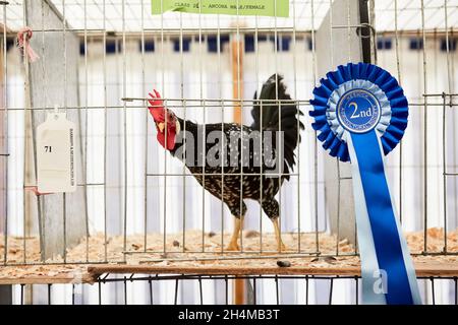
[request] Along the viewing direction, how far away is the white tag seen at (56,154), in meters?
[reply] 0.987
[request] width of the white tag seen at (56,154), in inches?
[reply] 1.9
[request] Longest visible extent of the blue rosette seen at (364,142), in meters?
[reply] 0.298
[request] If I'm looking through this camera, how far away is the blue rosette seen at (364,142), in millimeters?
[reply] 937
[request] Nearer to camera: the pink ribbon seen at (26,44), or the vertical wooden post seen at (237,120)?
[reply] pink ribbon
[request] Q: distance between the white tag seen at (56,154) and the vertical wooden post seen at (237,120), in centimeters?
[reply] 62.0
